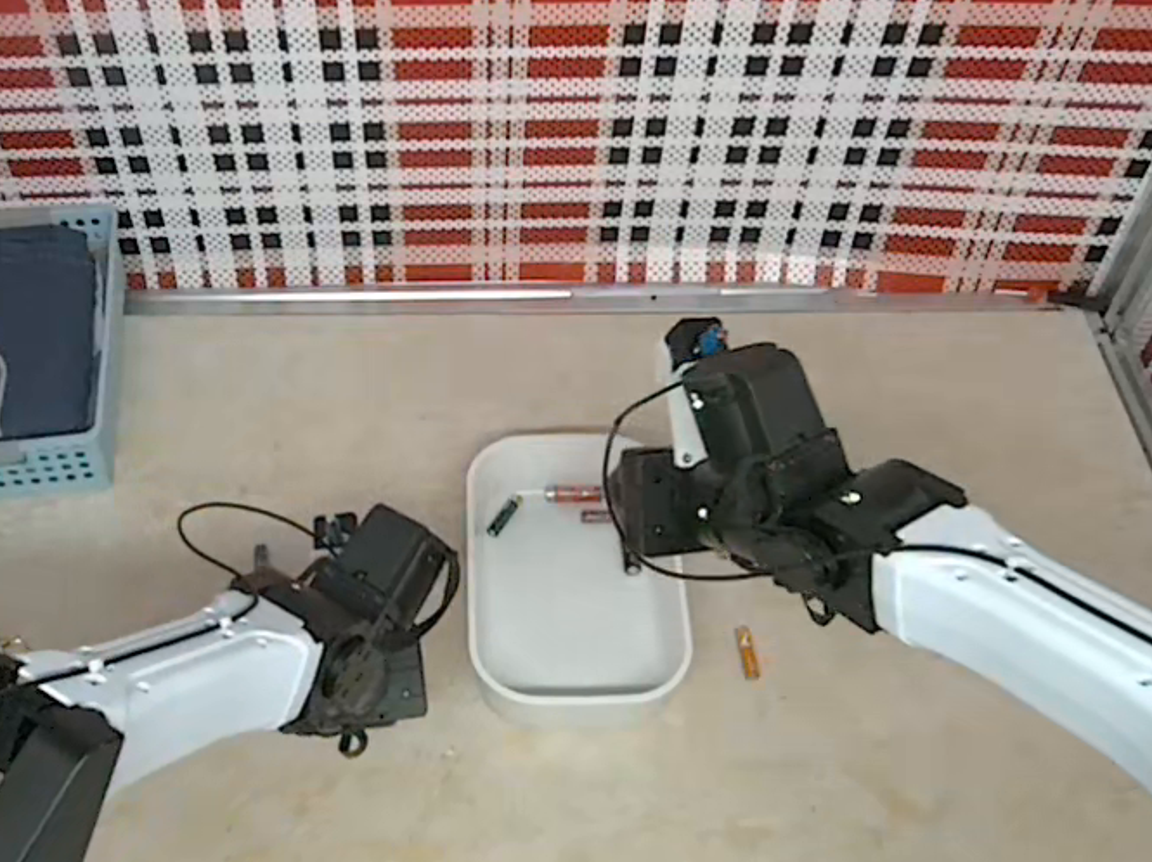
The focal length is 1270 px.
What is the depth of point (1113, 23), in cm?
105.8
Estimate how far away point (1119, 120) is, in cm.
113.0
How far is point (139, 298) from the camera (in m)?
1.295
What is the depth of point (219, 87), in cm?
110.5
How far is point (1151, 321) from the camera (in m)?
1.237
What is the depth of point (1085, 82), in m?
1.099
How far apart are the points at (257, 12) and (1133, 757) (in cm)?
83.7
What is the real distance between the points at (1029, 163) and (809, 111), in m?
0.220
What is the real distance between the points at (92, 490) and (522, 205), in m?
0.483
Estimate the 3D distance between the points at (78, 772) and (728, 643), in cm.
62.1
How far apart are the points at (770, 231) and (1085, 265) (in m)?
0.311
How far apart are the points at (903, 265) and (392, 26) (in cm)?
57.1
